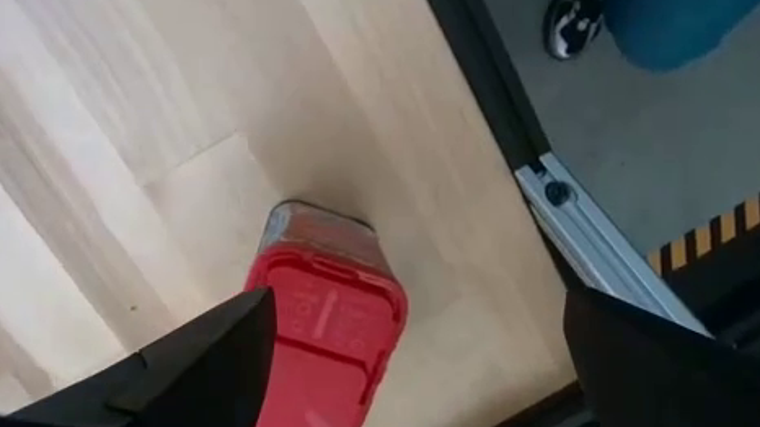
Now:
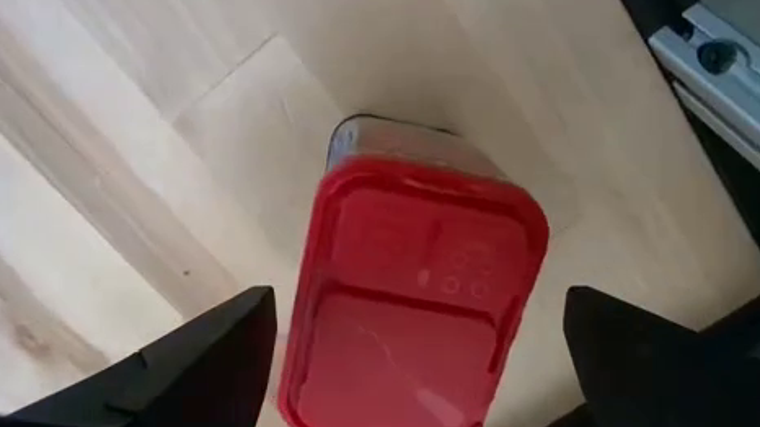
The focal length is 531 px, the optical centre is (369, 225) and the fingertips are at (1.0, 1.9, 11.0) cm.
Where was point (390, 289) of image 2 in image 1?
[297, 338]
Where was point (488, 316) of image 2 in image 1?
[362, 364]
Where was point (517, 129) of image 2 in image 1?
[414, 224]
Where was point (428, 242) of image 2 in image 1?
[324, 307]
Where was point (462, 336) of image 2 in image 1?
[343, 376]
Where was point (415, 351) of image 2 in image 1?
[308, 384]
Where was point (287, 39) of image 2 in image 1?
[245, 136]
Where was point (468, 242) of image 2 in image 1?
[352, 310]
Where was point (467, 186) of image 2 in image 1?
[355, 272]
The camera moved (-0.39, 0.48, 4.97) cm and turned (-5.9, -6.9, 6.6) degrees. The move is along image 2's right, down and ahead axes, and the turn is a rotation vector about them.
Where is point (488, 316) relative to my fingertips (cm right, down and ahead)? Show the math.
In image 1: (362, 364)
Lens distortion: small
With the camera's turn undone = (362, 364) rotated by (5.9, 6.9, -6.6) degrees = (438, 304)
Disparity in x = 438 - 488 = -50 px
Pixels from centre = 438 - 369 = 69 px
Depth = (focal length * move right - pixels from centre * move ahead) / disparity = (531 * (-0.39) - 69 * 4.97) / (-50) = (-207.09 - 342.93) / (-50) = -550.02 / (-50) = 11.0 cm
Right of the camera = (x - centre x) * depth / focal length = (488 - 369) * 11.0 / 531 = 2.5 cm
Down from the camera = (y - centre y) * depth / focal length = (316 - 225) * 11.0 / 531 = 1.9 cm
From the fingertips = (right, down, depth) - fingertips = (2.5, 1.9, 11.0) - (1.0, 1.9, 11.0) = (1.5, 0.0, 0.0) cm
Would the fingertips close on that exact spot? yes
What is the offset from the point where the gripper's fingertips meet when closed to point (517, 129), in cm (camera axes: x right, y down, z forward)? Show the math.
In image 1: (414, 224)
Lens distortion: small
With the camera's turn undone = (414, 224) rotated by (5.9, 6.9, -6.6) degrees = (476, 160)
Disparity in x = 476 - 517 = -41 px
Pixels from centre = 476 - 369 = 107 px
Depth = (focal length * move right - pixels from centre * move ahead) / disparity = (531 * (-0.39) - 107 * 4.97) / (-41) = (-207.09 - 531.79) / (-41) = -738.88 / (-41) = 18.0 cm
Right of the camera = (x - centre x) * depth / focal length = (517 - 369) * 18.0 / 531 = 5.0 cm
Down from the camera = (y - centre y) * depth / focal length = (129 - 225) * 18.0 / 531 = -3.3 cm
From the fingertips = (right, down, depth) - fingertips = (5.0, -3.3, 18.0) - (1.0, 1.9, 11.0) = (4.0, -5.2, 7.0) cm
Would the fingertips close on that exact spot? no
